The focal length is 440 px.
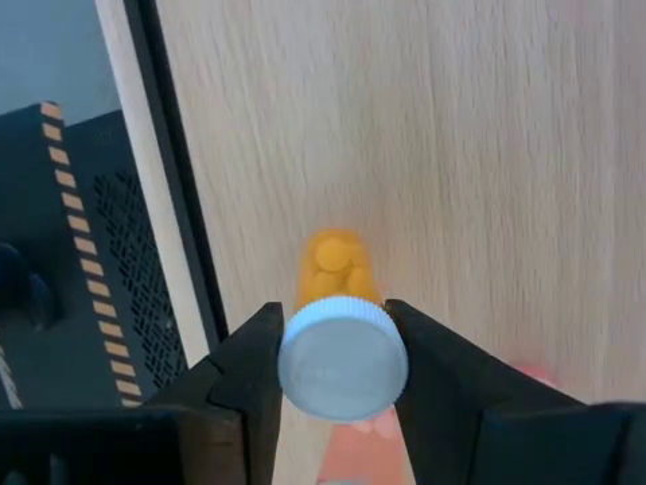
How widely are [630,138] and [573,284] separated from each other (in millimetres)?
44

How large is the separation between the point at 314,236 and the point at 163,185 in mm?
60

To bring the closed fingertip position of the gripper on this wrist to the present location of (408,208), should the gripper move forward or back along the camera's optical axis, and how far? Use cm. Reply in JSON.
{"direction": "forward", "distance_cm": 3.2}

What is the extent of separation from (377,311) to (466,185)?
0.069 meters

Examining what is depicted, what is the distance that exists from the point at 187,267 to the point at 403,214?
0.083m

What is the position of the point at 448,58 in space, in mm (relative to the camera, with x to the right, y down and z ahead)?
(36, -54, 130)

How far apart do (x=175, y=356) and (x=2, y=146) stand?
1008mm

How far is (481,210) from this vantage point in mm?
138

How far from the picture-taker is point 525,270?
0.459ft

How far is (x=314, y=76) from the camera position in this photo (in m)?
0.137

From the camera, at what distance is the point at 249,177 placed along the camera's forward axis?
0.148 m

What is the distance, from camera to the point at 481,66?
0.423 feet

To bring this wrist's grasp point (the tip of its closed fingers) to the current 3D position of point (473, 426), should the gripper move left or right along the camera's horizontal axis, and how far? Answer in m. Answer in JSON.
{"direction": "right", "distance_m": 0.019}

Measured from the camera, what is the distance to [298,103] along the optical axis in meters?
0.140

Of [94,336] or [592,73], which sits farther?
[94,336]

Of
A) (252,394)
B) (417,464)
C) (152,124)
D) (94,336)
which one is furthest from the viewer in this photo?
(94,336)

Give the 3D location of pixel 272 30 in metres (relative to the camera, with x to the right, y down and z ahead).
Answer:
(-0.016, -0.067, 0.136)

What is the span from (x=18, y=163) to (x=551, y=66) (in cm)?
137.5

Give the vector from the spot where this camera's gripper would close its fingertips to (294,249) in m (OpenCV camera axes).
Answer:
(-0.012, -0.018, 0.042)

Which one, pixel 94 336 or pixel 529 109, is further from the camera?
pixel 94 336

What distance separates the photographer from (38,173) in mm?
1137

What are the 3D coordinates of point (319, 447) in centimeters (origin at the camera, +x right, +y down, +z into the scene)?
(-0.2, 7.9, 16.8)

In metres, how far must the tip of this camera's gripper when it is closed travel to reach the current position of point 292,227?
0.049

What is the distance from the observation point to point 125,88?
0.501 ft

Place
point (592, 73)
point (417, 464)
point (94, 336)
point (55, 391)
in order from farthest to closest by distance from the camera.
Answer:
point (55, 391) → point (94, 336) → point (592, 73) → point (417, 464)

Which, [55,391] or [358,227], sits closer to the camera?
[358,227]

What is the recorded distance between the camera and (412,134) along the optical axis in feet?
0.448
